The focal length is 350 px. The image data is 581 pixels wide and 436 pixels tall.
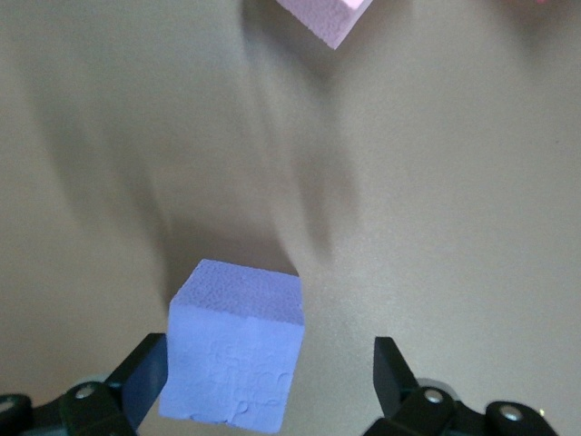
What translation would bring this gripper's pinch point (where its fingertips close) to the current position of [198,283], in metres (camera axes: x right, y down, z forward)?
(-0.036, -0.032, 0.009)

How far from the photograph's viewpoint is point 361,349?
22.1 cm

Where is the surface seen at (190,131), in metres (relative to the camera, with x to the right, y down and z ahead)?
(-0.056, -0.049, 0.190)

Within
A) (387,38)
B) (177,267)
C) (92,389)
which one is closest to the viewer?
(92,389)

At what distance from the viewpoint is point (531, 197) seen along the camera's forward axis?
20.0 cm

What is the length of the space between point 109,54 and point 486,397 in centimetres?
30.5

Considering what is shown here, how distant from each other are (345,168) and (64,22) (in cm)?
16.3

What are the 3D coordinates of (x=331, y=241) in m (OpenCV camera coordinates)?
(0.022, 0.011, 0.205)

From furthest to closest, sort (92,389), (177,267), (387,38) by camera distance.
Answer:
(177,267)
(387,38)
(92,389)

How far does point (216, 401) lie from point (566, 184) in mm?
221

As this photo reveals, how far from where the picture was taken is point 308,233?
0.668 feet

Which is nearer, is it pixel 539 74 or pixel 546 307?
pixel 539 74

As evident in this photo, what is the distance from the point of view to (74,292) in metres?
0.210

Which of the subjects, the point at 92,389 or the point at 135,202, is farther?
the point at 135,202

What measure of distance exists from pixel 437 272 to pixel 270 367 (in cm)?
11.5

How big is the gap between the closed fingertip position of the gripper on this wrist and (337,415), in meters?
0.103

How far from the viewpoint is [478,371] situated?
22.6cm

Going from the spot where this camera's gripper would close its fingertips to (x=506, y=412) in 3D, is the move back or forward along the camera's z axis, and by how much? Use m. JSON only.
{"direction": "back", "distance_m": 0.069}

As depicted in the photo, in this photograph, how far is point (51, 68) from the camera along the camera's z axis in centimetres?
18.2

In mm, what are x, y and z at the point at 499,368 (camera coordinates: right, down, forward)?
(134, 95, 226)

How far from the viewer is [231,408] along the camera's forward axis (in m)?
0.162

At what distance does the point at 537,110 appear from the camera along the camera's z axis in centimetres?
18.9

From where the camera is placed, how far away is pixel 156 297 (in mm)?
211

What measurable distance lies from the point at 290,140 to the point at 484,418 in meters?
0.147

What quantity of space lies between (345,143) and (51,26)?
16.2cm

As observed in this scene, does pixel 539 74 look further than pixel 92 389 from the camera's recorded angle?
Yes

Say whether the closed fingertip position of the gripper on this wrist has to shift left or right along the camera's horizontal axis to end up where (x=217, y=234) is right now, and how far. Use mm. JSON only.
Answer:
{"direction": "left", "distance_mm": 33}
